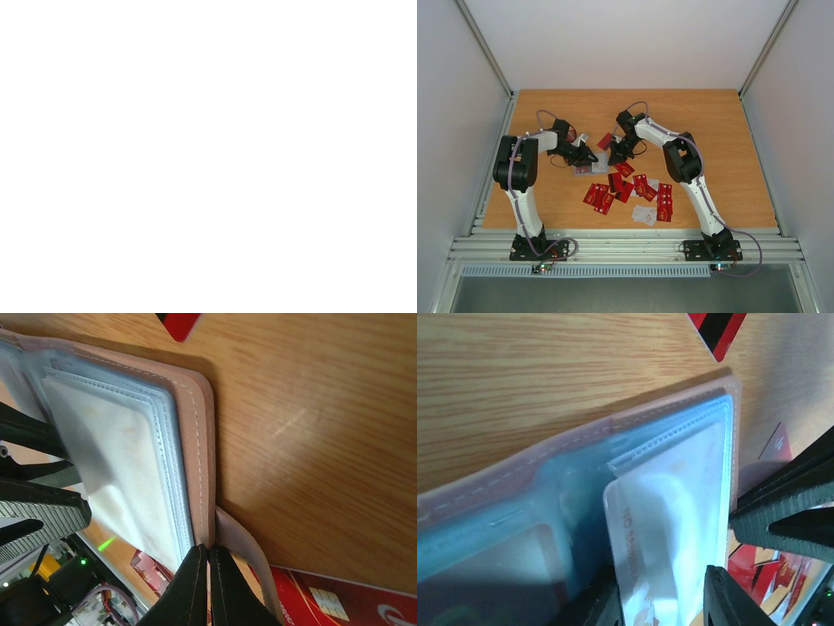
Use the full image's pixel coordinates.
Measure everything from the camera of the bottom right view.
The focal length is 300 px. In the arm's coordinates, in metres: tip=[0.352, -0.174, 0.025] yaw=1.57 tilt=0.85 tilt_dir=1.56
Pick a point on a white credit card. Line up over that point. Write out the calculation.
White credit card: at (664, 524)
Where the gripper would land: (650, 572)
Error right in the image ~ 0.009 m
Error up in the image ~ 0.014 m
Image right, in the arm's axes = (cos(yaw), sin(yaw)) = (cos(1.57), sin(1.57)) = (0.001, 1.000)
Image up, in the arm's axes = (-sin(yaw), cos(yaw)) = (-1.000, 0.001)
Move = error right * image right + error up * image up = 0.009 * (0.001, 1.000) + 0.014 * (-1.000, 0.001) = (-0.014, 0.009) m
Target = tip + move = (0.352, -0.174) + (-0.014, 0.009) = (0.338, -0.165) m
Length of the move = sqrt((-0.014)**2 + 0.009**2) = 0.017 m
Lined up before moving (within 0.02 m)? 0.017 < 0.02, so yes
